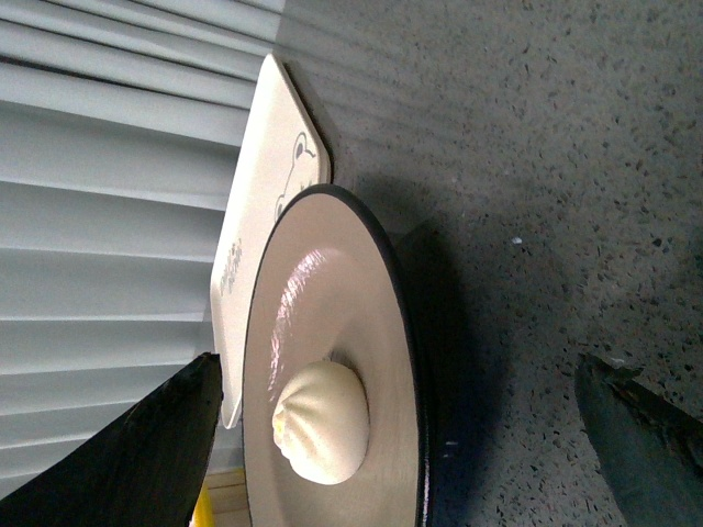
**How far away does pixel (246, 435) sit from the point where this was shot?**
30.8cm

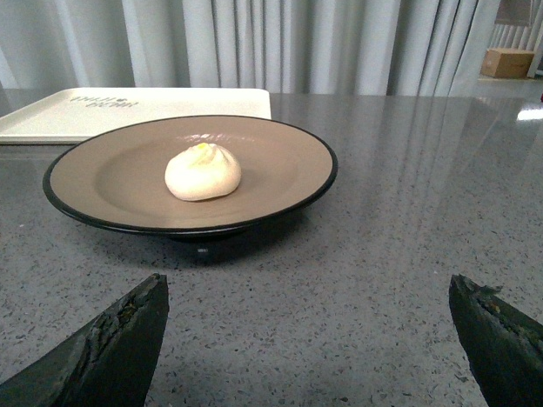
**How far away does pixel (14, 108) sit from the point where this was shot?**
59.4cm

